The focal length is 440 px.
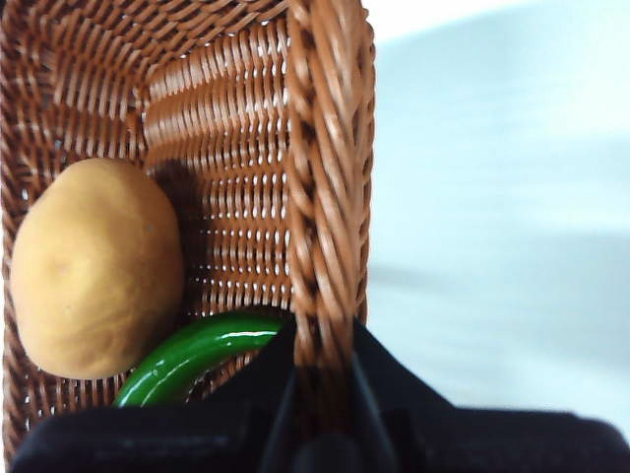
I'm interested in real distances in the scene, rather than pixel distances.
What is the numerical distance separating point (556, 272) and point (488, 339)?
2.12 inches

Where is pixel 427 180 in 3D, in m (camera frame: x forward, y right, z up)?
(0.312, 0.074, 0.038)

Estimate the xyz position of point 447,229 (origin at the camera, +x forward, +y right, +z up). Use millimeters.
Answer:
(294, 82, 4)

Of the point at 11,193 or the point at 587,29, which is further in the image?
the point at 587,29

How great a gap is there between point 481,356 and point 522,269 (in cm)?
5.6

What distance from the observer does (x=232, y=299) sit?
0.639 feet

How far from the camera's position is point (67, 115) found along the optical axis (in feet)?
0.736

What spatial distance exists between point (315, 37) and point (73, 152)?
0.581ft

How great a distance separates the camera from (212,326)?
0.166 meters

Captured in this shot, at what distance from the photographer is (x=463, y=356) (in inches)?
10.50

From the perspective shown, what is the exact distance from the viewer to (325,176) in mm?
101

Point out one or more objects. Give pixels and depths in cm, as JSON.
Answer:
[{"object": "cucumber", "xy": [192, 360], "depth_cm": 16.4}, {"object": "potato", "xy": [94, 267], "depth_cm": 16.4}]

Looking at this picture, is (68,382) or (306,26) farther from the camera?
(68,382)

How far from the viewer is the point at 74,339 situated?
0.164 m

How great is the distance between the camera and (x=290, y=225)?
106 mm

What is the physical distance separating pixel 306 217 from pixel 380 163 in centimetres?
24.5

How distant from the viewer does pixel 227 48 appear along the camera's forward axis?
0.198m

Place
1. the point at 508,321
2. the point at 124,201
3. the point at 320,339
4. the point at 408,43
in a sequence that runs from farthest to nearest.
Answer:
the point at 408,43, the point at 508,321, the point at 124,201, the point at 320,339
